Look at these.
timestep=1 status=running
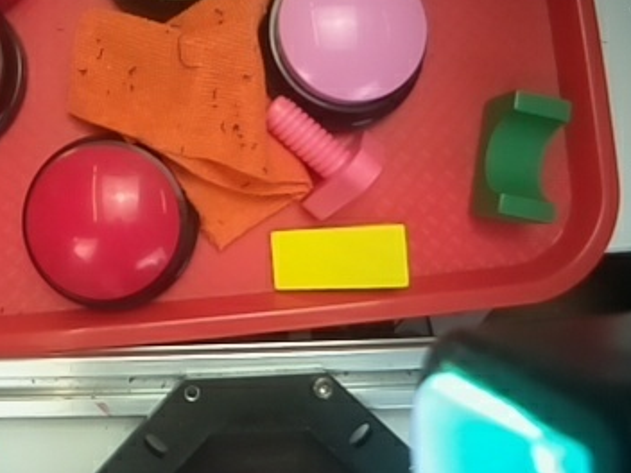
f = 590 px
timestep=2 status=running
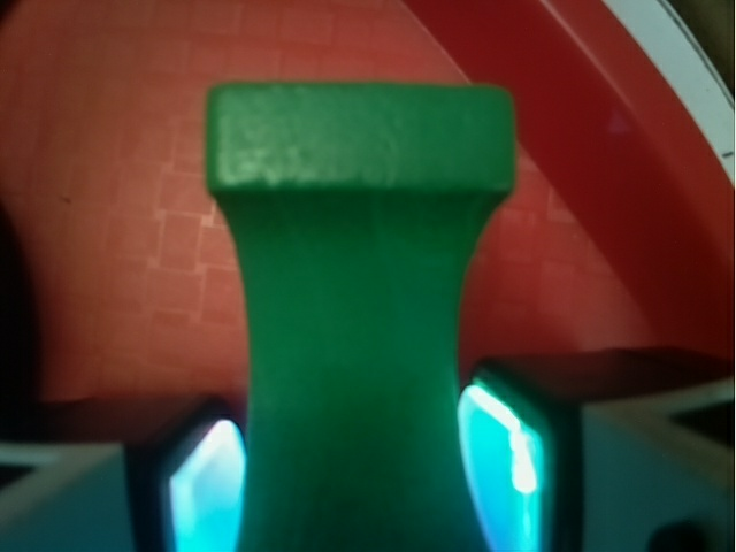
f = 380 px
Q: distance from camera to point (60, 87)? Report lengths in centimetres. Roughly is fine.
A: 7 centimetres
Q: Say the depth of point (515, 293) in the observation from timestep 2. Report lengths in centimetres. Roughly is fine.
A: 8 centimetres
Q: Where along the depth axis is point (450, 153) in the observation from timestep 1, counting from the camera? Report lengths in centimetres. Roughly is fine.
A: 32 centimetres
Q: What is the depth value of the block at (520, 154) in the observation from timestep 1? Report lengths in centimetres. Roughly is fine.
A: 31 centimetres
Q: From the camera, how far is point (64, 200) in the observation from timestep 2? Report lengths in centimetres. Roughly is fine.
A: 7 centimetres
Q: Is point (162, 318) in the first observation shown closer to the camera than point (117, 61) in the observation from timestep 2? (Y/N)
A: N
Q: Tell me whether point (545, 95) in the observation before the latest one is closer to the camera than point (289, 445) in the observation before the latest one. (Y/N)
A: N
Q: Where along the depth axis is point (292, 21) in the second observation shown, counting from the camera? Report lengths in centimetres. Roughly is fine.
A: 8 centimetres
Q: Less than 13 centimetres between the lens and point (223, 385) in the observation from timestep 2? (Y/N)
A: Y
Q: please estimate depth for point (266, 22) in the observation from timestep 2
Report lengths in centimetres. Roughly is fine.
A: 8 centimetres
